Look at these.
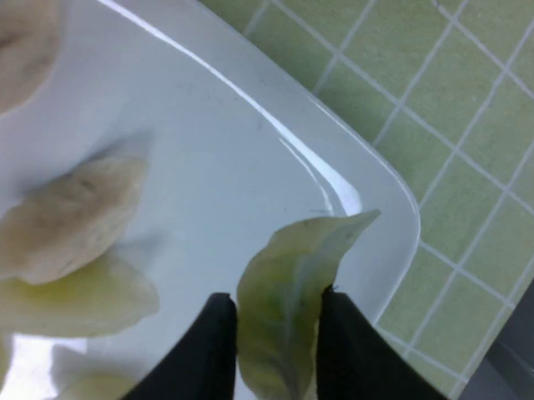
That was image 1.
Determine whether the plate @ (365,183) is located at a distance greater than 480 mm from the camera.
No.
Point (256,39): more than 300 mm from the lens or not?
No.
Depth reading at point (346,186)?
The camera is 210 mm from point (346,186).
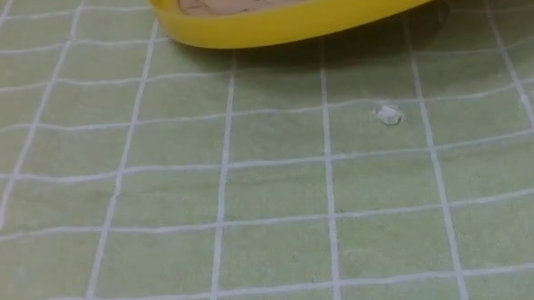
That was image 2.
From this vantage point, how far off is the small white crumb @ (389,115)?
The camera is 379 mm from the small white crumb @ (389,115).
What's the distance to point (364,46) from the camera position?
That's 427 mm.
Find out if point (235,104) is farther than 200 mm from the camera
Yes.
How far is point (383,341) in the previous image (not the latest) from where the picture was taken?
92 mm or so.
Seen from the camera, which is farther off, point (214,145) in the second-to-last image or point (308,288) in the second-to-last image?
Point (214,145) in the second-to-last image is the more distant one.
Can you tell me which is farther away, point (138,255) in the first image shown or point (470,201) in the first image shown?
The more distant is point (470,201) in the first image shown.
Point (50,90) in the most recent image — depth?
419 mm or so.
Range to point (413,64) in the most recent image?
Maybe 410 mm.
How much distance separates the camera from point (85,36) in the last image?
The camera is 458 mm from point (85,36) in the last image.
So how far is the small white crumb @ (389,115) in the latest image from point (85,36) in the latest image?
Around 178 mm, point to point.
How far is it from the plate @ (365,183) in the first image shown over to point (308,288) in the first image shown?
About 108 mm apart.
